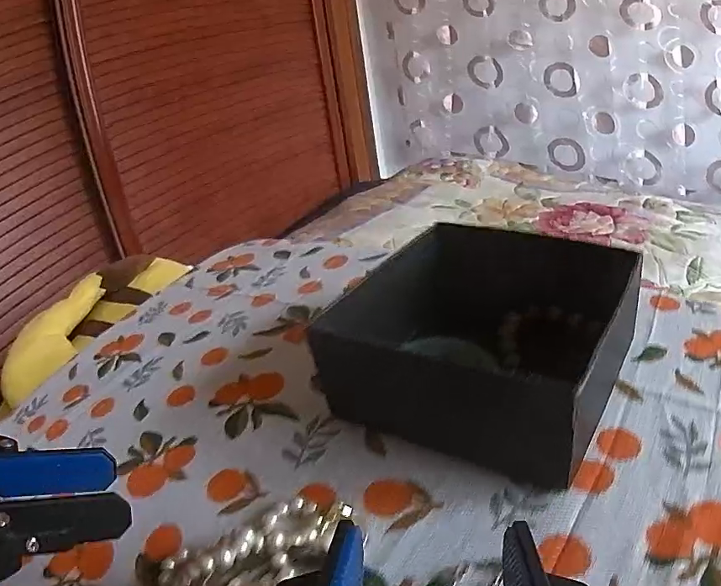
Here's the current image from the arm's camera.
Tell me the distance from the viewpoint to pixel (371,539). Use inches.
Depth: 7.5 in.
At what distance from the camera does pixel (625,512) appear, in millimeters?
173 mm or so.
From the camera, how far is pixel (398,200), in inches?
Maybe 49.9 in.
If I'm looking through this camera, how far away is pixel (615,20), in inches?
63.4 in or so.
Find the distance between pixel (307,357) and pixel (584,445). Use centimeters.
It's about 17.7 cm.
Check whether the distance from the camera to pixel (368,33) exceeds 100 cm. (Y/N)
Y.
